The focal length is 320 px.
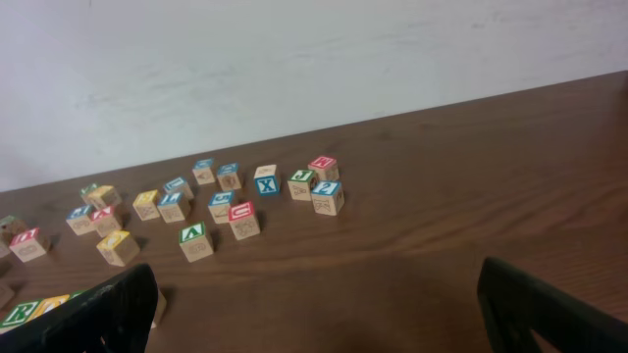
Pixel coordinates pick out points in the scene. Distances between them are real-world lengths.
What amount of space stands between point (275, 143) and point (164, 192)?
213 millimetres

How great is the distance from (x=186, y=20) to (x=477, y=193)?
510 mm

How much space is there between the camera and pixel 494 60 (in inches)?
22.10

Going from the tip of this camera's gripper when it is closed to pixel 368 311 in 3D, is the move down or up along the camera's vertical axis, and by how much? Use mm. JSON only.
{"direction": "down", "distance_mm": 81}

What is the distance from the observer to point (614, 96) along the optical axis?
494 mm

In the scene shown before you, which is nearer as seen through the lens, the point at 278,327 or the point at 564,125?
the point at 278,327

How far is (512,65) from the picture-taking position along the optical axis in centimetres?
56.5

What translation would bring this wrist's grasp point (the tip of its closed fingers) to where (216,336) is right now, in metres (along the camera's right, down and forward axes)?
(-0.083, 0.108, 0.184)

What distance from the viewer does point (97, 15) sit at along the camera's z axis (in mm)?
517

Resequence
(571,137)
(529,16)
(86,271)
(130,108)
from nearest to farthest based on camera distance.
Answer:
(86,271), (571,137), (529,16), (130,108)

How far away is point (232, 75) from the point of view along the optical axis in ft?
1.867

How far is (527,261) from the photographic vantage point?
0.278m

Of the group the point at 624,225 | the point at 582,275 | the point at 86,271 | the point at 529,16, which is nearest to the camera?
the point at 582,275

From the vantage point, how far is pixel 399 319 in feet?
0.844

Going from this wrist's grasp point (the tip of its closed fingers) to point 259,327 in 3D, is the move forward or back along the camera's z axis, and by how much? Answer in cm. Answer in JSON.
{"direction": "forward", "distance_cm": 18.3}

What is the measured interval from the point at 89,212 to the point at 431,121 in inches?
22.24

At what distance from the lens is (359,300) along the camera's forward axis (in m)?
0.280

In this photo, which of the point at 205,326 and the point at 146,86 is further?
the point at 146,86

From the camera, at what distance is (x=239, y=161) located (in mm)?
573

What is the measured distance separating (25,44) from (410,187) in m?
0.671

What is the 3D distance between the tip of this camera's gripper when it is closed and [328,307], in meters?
0.204

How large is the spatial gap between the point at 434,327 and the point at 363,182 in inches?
8.59

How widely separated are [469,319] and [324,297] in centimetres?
12.0

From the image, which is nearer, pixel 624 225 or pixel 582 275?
pixel 582 275

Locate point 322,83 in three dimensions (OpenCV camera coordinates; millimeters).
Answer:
(21, -166, 580)

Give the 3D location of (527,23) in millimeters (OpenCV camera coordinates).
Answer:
(364, -256, 531)

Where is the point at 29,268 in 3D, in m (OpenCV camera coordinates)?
(-0.381, 0.127, 0.428)
